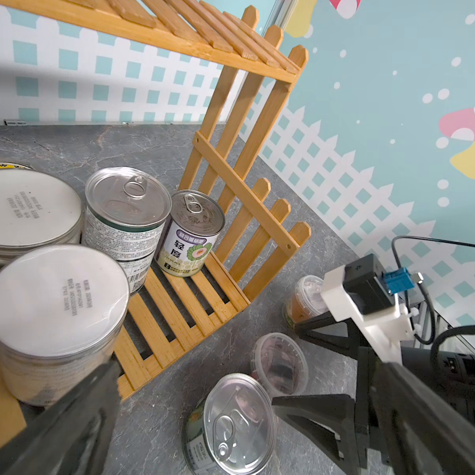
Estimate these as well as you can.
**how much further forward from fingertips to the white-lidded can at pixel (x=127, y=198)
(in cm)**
approx. 17.2 cm

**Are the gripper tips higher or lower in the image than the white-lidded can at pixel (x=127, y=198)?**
lower

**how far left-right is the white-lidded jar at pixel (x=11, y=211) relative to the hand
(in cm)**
left by 18.1 cm

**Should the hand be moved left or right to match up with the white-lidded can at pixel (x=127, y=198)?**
left

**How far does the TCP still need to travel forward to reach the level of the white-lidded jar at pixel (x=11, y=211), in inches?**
approx. 5.0 in

